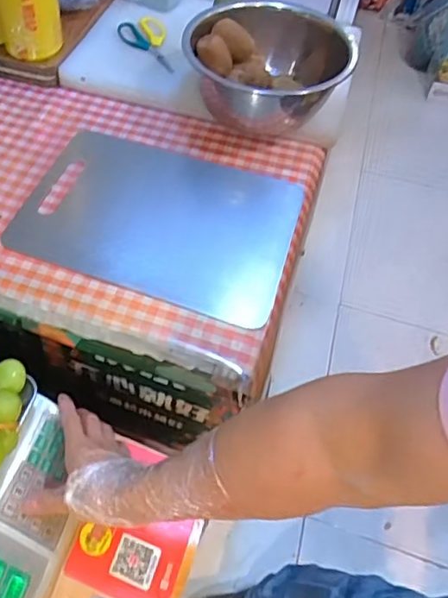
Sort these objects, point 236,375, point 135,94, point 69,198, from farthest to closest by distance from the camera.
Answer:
point 135,94, point 69,198, point 236,375

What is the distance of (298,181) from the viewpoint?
751 mm

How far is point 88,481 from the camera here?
56.0cm

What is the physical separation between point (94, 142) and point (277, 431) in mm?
490

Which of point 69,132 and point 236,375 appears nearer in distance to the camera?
point 236,375

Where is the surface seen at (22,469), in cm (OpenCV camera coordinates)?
(-21.5, 18.0, 59.4)

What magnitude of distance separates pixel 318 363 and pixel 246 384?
3.689ft

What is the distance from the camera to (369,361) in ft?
5.674

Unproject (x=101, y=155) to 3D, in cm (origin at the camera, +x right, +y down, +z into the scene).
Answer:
(-16.6, -19.5, 72.5)

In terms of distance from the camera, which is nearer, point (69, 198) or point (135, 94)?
point (69, 198)

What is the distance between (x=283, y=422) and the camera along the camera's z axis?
41.9 centimetres

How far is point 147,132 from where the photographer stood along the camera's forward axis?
77.5cm

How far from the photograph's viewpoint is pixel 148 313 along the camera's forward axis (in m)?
0.614

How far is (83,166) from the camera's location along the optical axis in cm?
71.4

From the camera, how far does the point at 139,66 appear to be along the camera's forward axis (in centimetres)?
81.2

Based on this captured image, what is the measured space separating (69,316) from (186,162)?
0.275 metres

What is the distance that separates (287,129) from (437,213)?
142.9 cm

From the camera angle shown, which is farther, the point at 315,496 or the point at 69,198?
the point at 69,198

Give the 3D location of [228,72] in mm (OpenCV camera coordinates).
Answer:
(6, -319, 761)

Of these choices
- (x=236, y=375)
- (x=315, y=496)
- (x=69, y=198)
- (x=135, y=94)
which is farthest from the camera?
(x=135, y=94)

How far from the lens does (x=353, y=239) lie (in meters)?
1.992

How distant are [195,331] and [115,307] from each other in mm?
92

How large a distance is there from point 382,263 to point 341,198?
0.957 ft
